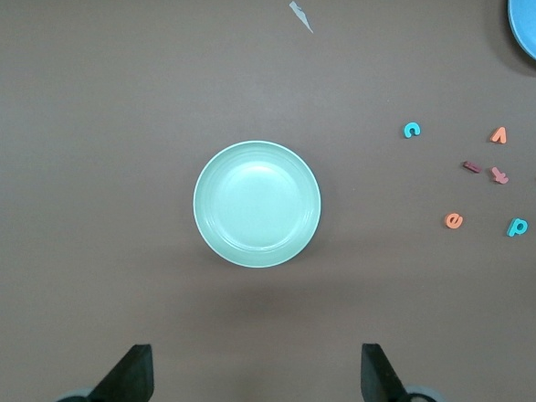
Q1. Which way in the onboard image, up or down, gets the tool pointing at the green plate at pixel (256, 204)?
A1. Up, in the image.

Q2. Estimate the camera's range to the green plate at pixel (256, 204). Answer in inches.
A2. It's about 22.3 inches away.

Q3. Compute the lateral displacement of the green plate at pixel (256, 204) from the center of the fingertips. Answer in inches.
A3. Something like 1.2 inches to the left.

